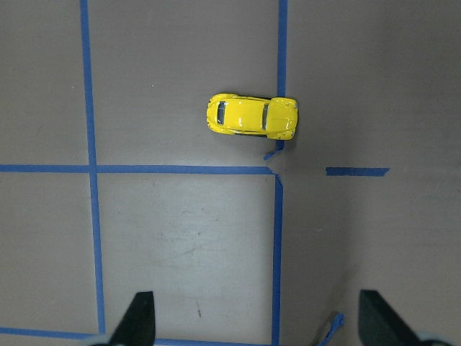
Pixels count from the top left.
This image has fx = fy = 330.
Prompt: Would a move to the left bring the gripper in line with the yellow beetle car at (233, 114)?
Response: Yes.

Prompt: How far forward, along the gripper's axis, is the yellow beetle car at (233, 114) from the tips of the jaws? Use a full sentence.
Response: The forward offset of the yellow beetle car at (233, 114) from the gripper's fingertips along the approach axis is 8.8 inches.

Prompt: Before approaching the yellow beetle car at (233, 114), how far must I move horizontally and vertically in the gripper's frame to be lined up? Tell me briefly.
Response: Go 0.5 inches left and 4.0 inches up.

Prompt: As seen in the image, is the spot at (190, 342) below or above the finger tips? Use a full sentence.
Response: In the image, the spot at (190, 342) is below the finger tips.

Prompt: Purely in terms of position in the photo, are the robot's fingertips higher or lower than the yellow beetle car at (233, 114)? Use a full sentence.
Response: The robot's fingertips are lower in the photo.

